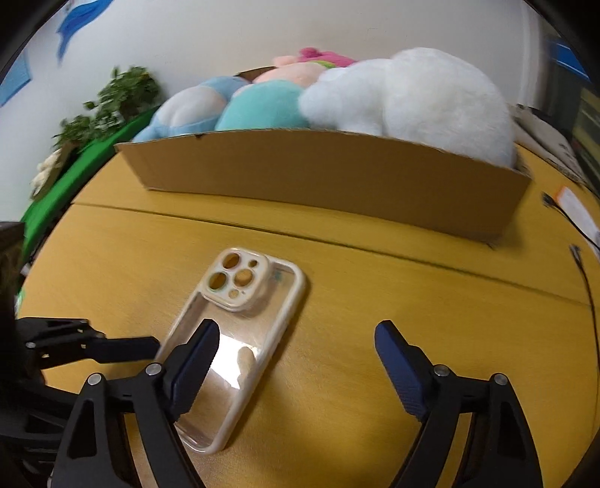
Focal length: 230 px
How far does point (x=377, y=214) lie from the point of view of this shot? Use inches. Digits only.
7.2
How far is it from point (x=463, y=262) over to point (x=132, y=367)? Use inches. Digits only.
11.0
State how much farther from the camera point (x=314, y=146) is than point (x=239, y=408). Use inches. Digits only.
1.2
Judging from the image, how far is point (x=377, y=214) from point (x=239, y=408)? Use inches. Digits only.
7.0
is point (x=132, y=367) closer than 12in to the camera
Yes.
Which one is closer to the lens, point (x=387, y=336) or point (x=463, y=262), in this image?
point (x=387, y=336)
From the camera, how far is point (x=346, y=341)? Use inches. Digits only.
5.3
